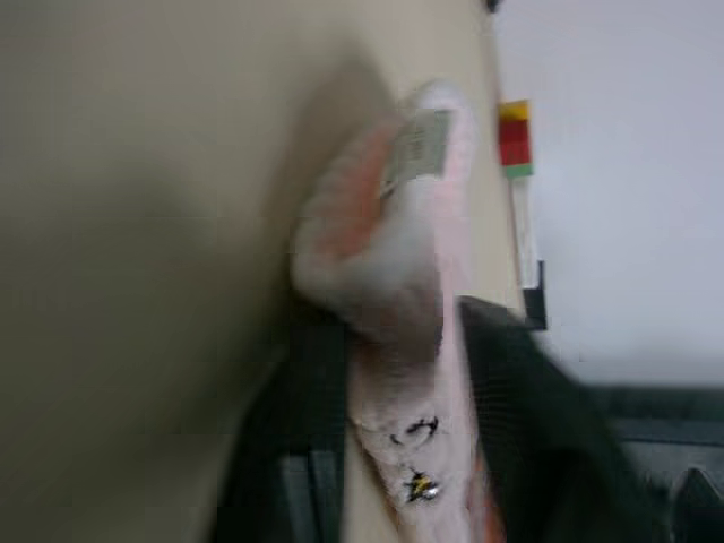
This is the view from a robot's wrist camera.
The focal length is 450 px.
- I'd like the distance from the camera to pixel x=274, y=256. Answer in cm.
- ~8.1 cm
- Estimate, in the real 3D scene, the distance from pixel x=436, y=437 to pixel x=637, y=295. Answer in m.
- ~1.001 m
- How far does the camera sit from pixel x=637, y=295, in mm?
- ~934 mm
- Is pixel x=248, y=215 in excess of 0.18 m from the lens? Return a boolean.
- false
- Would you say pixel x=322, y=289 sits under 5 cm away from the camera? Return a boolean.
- false
